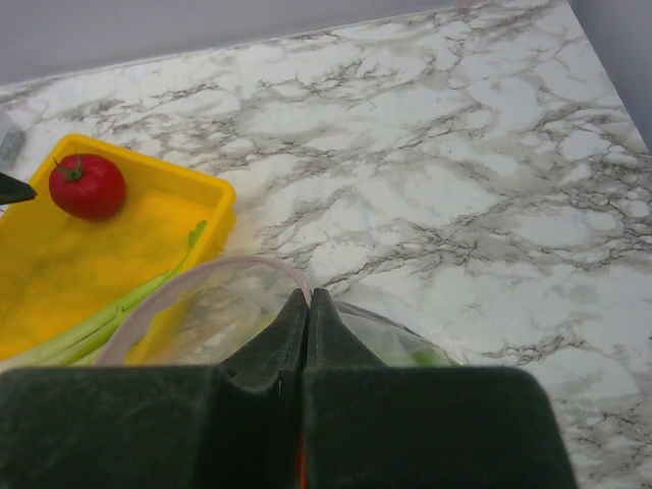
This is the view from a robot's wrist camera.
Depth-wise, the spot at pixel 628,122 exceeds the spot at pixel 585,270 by 66 millimeters.
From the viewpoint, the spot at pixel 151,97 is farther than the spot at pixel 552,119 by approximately 85 millimeters.
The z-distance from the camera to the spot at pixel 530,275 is 427 millimeters.
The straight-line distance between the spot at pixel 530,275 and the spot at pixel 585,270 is 58 millimeters.
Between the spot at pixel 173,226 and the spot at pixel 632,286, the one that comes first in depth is the spot at pixel 632,286.
